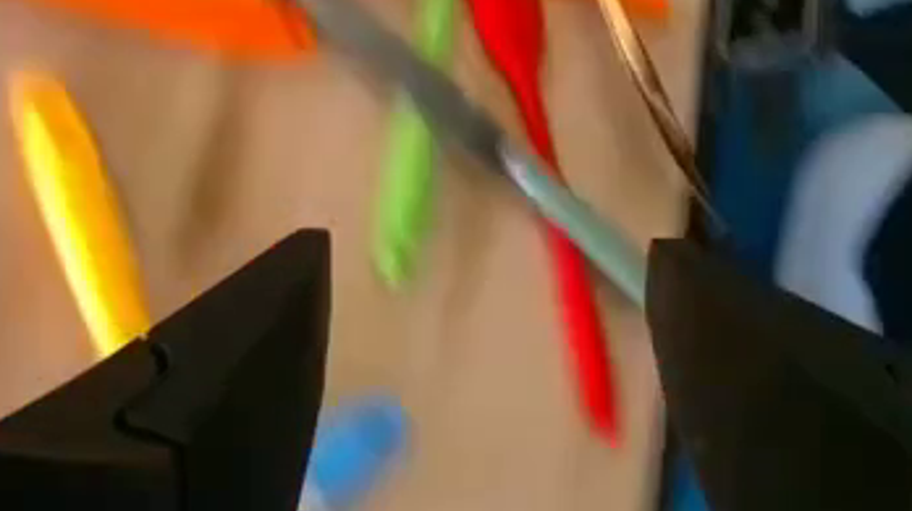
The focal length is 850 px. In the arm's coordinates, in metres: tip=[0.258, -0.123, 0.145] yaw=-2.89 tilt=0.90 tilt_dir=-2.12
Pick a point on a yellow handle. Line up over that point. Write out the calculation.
Yellow handle: at (77, 200)
Where the gripper would land: (84, 301)
Gap right in the image ≈ -0.004 m
Gap up in the image ≈ 0.025 m
Image right, in the arm's axes = (cos(yaw), sin(yaw)) = (cos(-2.89), sin(-2.89)) = (-0.969, -0.249)
Image up, in the arm's axes = (-sin(yaw), cos(yaw)) = (0.249, -0.969)
Move = gap right · image right + gap up · image up = -0.004 · (-0.969, -0.249) + 0.025 · (0.249, -0.969) = (0.010, -0.023) m
Target = tip + move = (0.258, -0.123) + (0.010, -0.023) = (0.268, -0.146) m
Distance to move = √(0.010² + (-0.023)²) = 0.025 m
Already lined up (within 0.02 m)? 0.025 ≥ 0.02, so no
